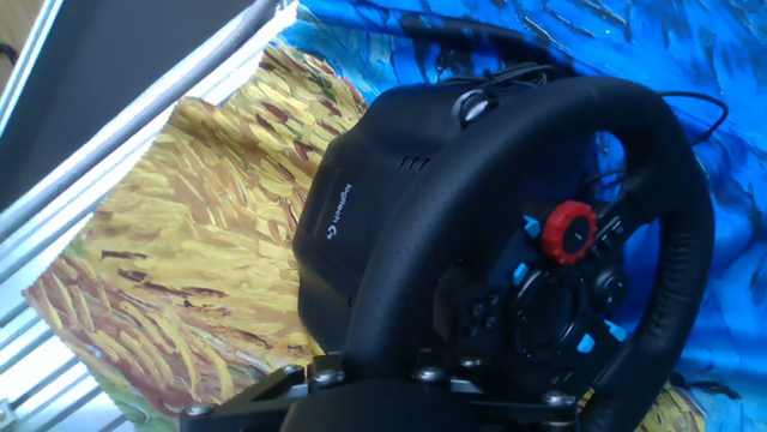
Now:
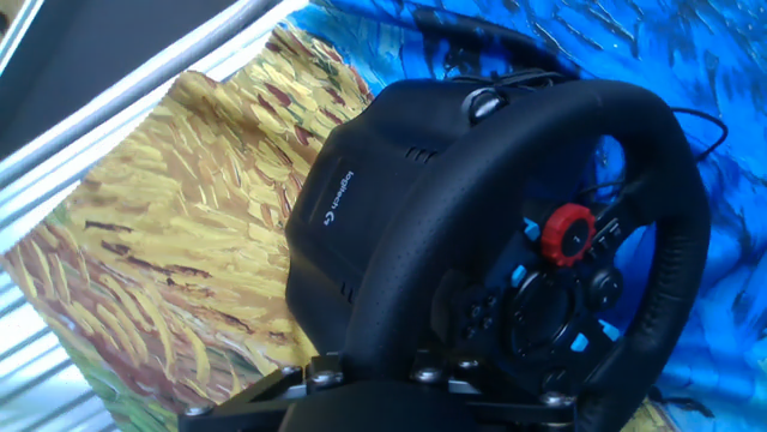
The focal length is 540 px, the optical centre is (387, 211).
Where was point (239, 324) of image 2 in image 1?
[257, 340]
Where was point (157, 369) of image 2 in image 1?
[183, 389]
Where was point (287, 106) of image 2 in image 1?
[284, 122]
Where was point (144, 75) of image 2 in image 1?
[145, 104]
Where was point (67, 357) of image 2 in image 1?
[97, 384]
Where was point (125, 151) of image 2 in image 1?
[133, 180]
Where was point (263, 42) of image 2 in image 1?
[256, 62]
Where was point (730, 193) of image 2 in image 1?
[737, 171]
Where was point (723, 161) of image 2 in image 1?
[727, 139]
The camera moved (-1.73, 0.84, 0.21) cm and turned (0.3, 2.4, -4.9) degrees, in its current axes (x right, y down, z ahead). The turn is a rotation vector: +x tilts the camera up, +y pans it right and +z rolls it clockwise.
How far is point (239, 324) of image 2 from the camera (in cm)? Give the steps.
Match in image 1: (257, 340)
Lens distortion: small
With the camera's turn undone = (257, 340) rotated by (-0.3, -2.4, 4.9) degrees = (222, 332)
Shift in x = 222 − 239 = -17 px
Pixels from centre = 222 − 387 = -165 px
Depth = (focal length × move right − pixels from centre × move ahead) ÷ shift = (540 × (-1.73) − (-165) × 0.21) ÷ (-17) = (-934.2 − (-34.65)) ÷ (-17) = -899.55 ÷ (-17) = 52.9 cm
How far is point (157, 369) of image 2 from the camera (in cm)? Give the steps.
Match in image 1: (183, 389)
Lens distortion: small
With the camera's turn undone = (183, 389) rotated by (-0.3, -2.4, 4.9) degrees = (141, 376)
Shift in x = 141 − 157 = -16 px
Pixels from centre = 141 − 387 = -246 px
Depth = (focal length × move right − pixels from centre × move ahead) ÷ shift = (540 × (-1.73) − (-246) × 0.21) ÷ (-16) = (-934.2 − (-51.66)) ÷ (-16) = -882.54 ÷ (-16) = 55.2 cm
